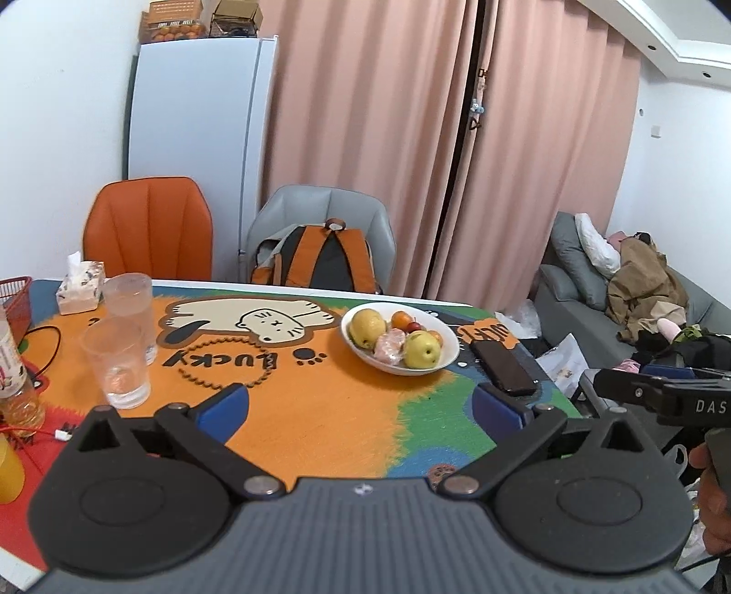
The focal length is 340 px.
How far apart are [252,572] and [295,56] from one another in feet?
5.927

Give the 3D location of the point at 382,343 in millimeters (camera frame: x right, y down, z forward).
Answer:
(31, 59, 510)

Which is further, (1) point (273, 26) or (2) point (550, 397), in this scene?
(1) point (273, 26)

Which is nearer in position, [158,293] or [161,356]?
[161,356]

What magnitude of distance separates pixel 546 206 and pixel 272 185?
67.45 inches

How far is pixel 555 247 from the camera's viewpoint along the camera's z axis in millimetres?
2091

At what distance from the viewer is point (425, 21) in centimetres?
128.8

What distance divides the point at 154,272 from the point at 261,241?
452 mm

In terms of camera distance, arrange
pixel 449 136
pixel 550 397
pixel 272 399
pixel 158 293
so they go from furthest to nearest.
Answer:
pixel 449 136
pixel 158 293
pixel 550 397
pixel 272 399

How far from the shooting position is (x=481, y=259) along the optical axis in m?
2.014

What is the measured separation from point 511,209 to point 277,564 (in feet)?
7.133

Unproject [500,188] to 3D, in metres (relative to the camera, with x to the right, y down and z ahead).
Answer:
(0.815, -0.688, 1.803)

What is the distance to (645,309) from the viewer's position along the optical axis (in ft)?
5.184

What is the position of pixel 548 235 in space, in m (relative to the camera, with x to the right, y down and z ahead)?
(1.284, -0.479, 2.065)

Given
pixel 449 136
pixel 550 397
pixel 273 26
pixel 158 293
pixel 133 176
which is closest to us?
pixel 550 397

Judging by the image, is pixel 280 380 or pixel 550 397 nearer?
pixel 280 380

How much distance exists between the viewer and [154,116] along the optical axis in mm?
938

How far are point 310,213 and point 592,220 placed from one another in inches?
87.95

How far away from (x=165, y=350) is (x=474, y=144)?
178.7cm

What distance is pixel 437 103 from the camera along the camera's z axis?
1.528 meters

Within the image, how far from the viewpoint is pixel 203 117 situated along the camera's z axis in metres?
0.998

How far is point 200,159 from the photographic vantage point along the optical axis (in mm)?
1069

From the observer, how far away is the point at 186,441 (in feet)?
0.228
